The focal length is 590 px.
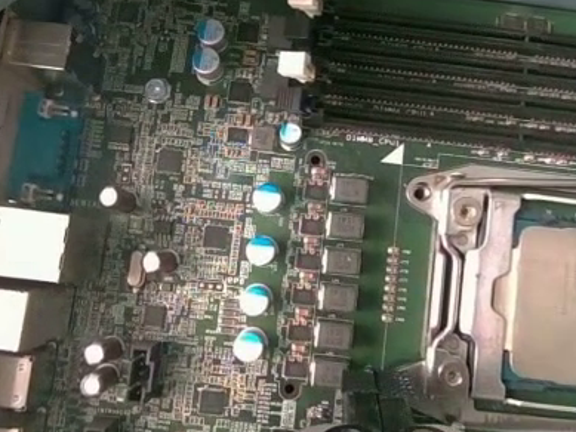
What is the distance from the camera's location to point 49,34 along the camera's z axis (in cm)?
15.6

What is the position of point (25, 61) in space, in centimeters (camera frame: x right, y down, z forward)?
(-6.8, -4.1, 15.6)

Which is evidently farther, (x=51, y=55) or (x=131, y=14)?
(x=131, y=14)

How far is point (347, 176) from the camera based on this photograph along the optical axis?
0.555ft

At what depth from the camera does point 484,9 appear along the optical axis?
0.577 ft

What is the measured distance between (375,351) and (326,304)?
0.021 m

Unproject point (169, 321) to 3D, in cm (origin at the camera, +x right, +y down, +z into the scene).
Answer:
(-3.4, 3.0, 17.6)

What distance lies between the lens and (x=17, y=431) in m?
0.161

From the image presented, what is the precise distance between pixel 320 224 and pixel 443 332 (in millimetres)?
47

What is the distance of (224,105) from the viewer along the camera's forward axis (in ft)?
0.587

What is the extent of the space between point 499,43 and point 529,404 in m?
0.107

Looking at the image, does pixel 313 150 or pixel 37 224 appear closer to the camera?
pixel 37 224

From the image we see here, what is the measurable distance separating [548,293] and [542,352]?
0.054 ft

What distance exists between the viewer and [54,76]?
0.531 ft

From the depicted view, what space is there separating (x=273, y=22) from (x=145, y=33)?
0.130 ft

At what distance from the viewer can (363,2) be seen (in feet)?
0.584

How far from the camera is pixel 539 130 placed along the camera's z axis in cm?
17.1

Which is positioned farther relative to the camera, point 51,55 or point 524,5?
point 524,5

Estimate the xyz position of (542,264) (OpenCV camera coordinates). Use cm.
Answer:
(7.3, 1.4, 16.3)

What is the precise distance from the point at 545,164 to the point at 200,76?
108 mm

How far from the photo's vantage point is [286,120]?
0.557 feet
